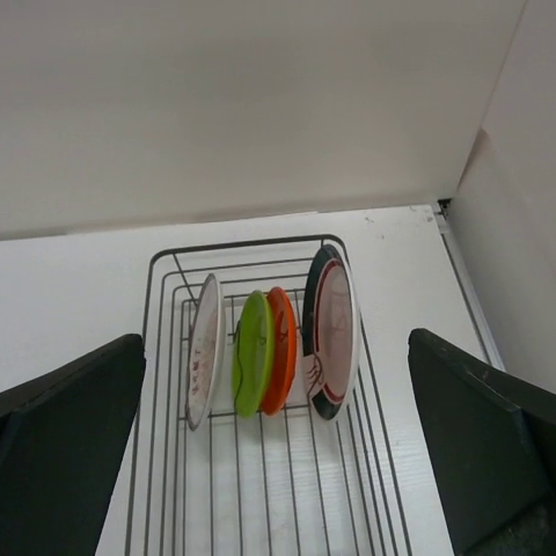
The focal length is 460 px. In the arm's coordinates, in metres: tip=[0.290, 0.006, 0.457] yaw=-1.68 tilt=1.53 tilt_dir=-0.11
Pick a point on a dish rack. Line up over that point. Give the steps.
Dish rack: at (293, 481)
Spot straight below the gripper: (304, 543)
Offset right in the picture ~ -0.010 m
Offset up in the picture ~ 0.063 m
Picture right, in the arm's axes = (cos(yaw), sin(yaw)) = (cos(-1.68), sin(-1.68)) = (-0.109, -0.994)
Picture up, in the arm's axes = (-sin(yaw), cos(yaw)) = (0.994, -0.109)
Move = offset right * picture right + offset up * picture up = -0.010 * (-0.109, -0.994) + 0.063 * (0.994, -0.109) = (0.064, 0.003) m
New position = tip + move = (0.290, 0.006) + (0.064, 0.003) = (0.354, 0.009) m
Distance to move = sqrt(0.064**2 + 0.003**2) = 0.064 m
Lined up before the move (within 0.02 m)? 0.064 >= 0.02, so no
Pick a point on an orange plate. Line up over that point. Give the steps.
Orange plate: at (285, 335)
Spot straight below the gripper: (304, 543)
Offset right in the picture ~ -0.012 m
Offset up in the picture ~ 0.176 m
Picture right, in the arm's axes = (cos(yaw), sin(yaw)) = (cos(-1.68), sin(-1.68)) = (-0.109, -0.994)
Picture up, in the arm's axes = (-sin(yaw), cos(yaw)) = (0.994, -0.109)
Move = offset right * picture right + offset up * picture up = -0.012 * (-0.109, -0.994) + 0.176 * (0.994, -0.109) = (0.176, -0.007) m
New position = tip + move = (0.290, 0.006) + (0.176, -0.007) = (0.466, -0.001) m
Distance to move = sqrt(0.176**2 + (-0.007)**2) = 0.176 m
Lined up before the move (within 0.02 m)? 0.176 >= 0.02, so no
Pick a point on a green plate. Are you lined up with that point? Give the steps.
Green plate: at (251, 350)
Spot straight below the gripper: (304, 543)
Offset right in the picture ~ -0.054 m
Offset up in the picture ~ 0.188 m
Picture right, in the arm's axes = (cos(yaw), sin(yaw)) = (cos(-1.68), sin(-1.68)) = (-0.109, -0.994)
Picture up, in the arm's axes = (-sin(yaw), cos(yaw)) = (0.994, -0.109)
Move = offset right * picture right + offset up * picture up = -0.054 * (-0.109, -0.994) + 0.188 * (0.994, -0.109) = (0.193, 0.033) m
New position = tip + move = (0.290, 0.006) + (0.193, 0.033) = (0.483, 0.039) m
Distance to move = sqrt(0.193**2 + 0.033**2) = 0.196 m
Lined up (within 0.02 m)? 0.196 >= 0.02, so no
